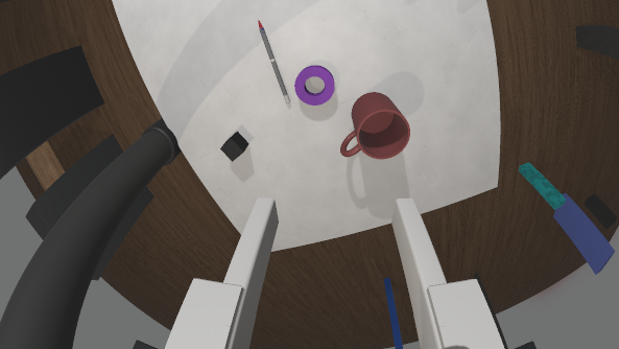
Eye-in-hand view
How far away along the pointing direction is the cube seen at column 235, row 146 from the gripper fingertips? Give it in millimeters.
The cube seen at column 235, row 146 is 262 mm ahead.

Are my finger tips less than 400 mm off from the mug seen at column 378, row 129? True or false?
true

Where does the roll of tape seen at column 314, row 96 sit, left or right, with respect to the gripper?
Should be left.

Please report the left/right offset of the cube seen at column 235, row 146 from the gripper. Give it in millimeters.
173 mm to the left.

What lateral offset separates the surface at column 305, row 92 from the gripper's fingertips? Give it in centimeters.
Best guess: 4.7 cm to the left.

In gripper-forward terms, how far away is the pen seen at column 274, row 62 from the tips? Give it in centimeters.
Around 28.3 cm to go.

